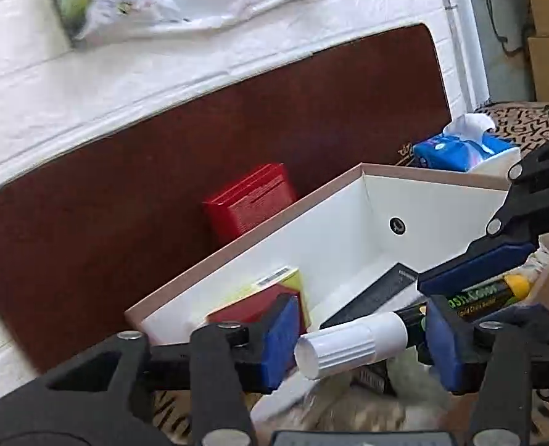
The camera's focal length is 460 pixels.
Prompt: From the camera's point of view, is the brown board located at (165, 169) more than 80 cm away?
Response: nope

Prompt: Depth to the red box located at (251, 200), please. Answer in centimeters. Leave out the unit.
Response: 46.3

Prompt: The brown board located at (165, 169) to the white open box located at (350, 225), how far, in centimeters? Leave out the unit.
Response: 18.1

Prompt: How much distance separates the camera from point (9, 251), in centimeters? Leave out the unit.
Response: 36.0

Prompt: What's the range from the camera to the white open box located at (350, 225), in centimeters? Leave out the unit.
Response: 43.8

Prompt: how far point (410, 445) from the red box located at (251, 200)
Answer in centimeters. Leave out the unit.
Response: 40.8

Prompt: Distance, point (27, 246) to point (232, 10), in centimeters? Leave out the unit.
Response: 30.7

